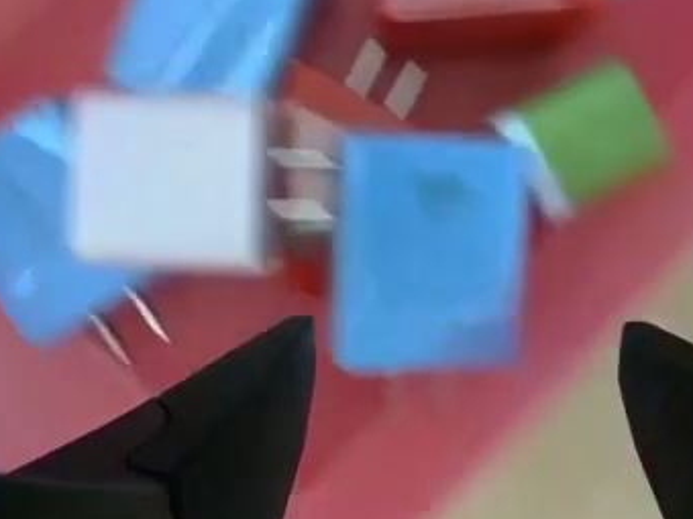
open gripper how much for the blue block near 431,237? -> 46 mm
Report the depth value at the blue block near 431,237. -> 156 mm
